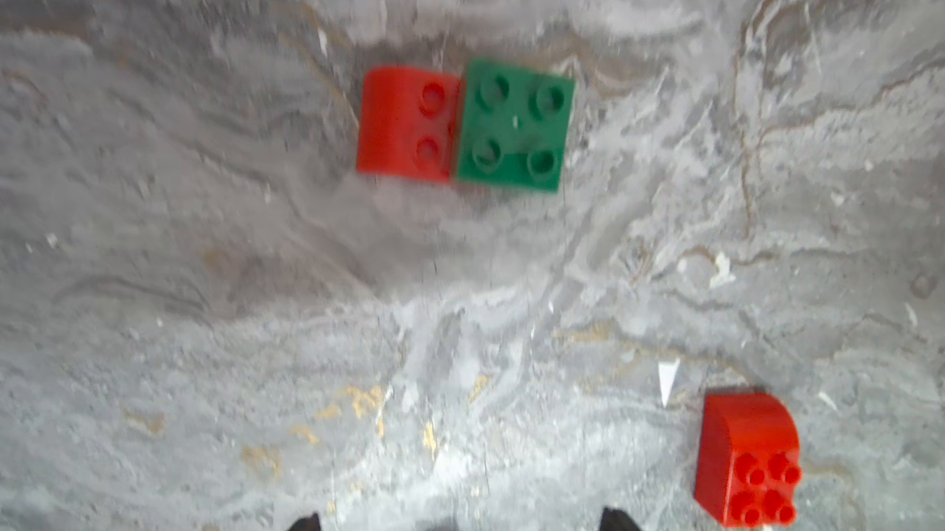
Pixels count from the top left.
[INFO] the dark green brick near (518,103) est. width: 3.2 centimetres
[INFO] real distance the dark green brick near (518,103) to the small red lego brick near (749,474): 16.3 centimetres
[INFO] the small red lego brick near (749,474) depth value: 17.6 centimetres
